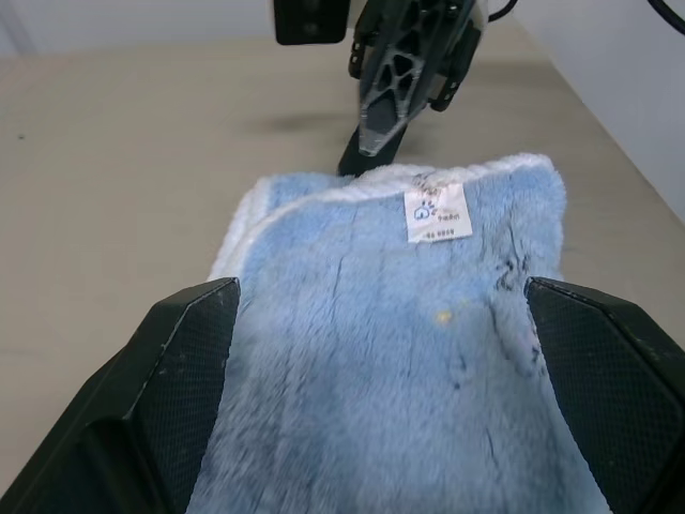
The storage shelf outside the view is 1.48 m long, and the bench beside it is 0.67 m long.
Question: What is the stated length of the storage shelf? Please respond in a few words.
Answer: 1.48 m long

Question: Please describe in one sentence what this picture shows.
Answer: A fluffy light blue cloth with a white border and a small tag lies on a tan surface between two black gripper jaws, with another robotic gripper at its far edge.

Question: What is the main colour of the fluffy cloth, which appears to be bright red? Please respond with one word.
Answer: Blue

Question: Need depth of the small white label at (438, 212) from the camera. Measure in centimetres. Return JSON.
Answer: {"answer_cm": 15.0}

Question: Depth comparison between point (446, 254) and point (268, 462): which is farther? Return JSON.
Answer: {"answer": "point (446, 254)"}

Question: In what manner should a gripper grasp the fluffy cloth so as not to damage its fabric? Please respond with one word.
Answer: Gently

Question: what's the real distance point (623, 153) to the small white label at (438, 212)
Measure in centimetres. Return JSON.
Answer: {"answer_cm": 19.2}

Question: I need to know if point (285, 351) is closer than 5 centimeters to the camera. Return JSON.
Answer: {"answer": false}

